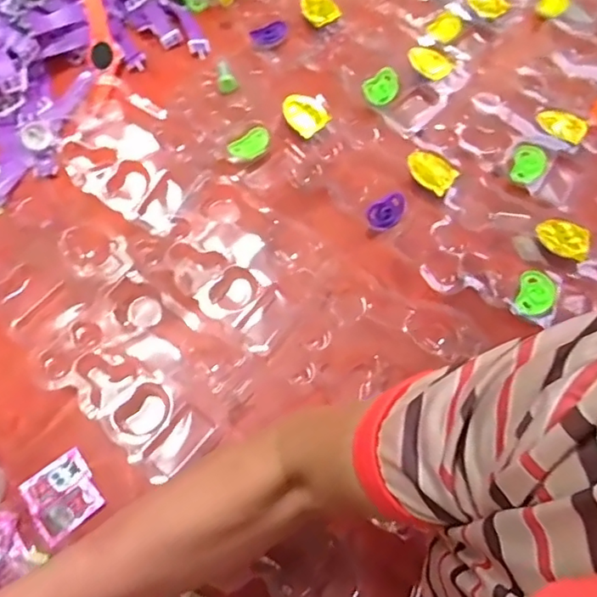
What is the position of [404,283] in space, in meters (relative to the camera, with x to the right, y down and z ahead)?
(0.103, -0.015, 0.551)

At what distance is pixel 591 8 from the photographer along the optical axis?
0.713 m

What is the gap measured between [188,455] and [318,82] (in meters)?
0.436

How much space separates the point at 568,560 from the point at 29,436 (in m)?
0.440

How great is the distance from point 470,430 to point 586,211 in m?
0.432

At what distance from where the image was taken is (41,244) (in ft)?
1.843

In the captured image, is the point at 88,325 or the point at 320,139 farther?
the point at 320,139

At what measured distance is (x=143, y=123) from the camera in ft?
2.020

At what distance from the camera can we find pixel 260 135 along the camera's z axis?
2.023 feet

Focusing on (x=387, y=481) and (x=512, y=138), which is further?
(x=512, y=138)

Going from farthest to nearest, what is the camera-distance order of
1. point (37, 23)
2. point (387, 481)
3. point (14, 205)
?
point (37, 23)
point (14, 205)
point (387, 481)

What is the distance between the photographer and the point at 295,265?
1.834 ft

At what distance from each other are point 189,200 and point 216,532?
1.137ft

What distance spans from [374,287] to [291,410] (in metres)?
0.143

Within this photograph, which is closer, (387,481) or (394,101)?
(387,481)

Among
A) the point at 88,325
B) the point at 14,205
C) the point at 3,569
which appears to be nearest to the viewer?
the point at 3,569

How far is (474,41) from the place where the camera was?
695mm

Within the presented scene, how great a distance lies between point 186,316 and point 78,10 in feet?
1.368

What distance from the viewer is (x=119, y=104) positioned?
0.629 meters

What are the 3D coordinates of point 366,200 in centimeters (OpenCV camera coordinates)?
(7.0, -10.1, 58.8)

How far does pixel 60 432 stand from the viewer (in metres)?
0.492

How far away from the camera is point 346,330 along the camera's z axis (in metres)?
0.523

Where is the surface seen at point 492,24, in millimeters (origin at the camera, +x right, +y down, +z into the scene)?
(241, -339, 702)
